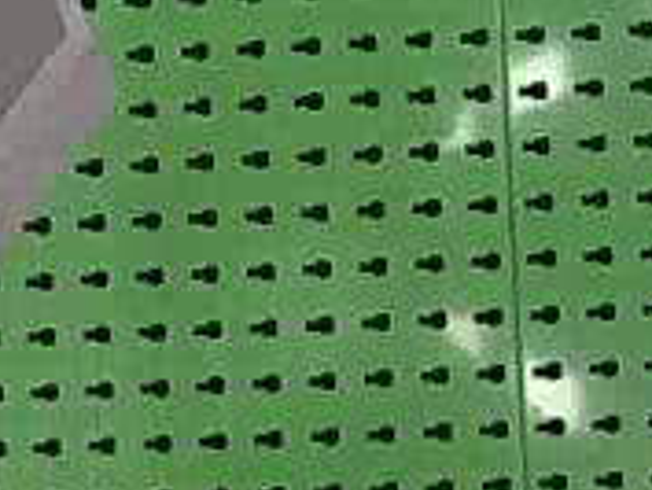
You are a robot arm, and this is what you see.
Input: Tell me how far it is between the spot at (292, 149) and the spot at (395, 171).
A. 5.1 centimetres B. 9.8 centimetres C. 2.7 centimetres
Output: B. 9.8 centimetres
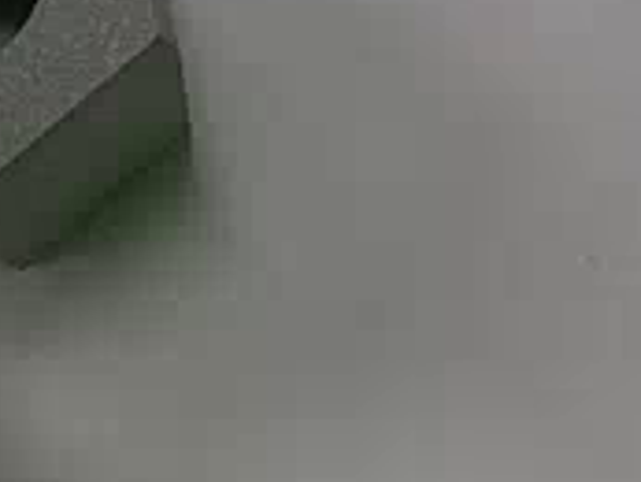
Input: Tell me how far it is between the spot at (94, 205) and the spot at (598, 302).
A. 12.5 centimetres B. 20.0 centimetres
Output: A. 12.5 centimetres
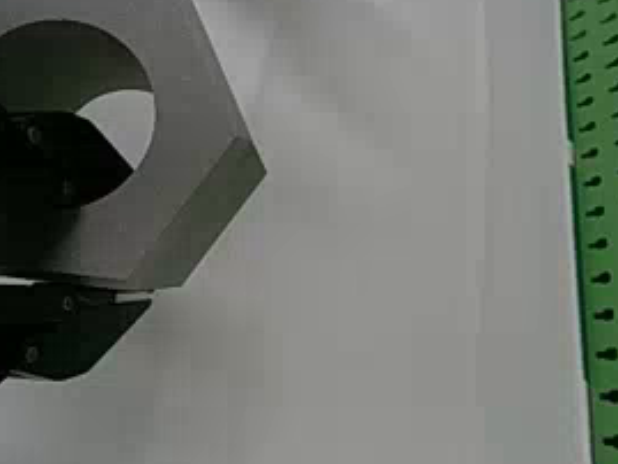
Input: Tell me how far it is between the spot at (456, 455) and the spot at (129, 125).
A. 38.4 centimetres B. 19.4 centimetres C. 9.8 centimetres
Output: A. 38.4 centimetres
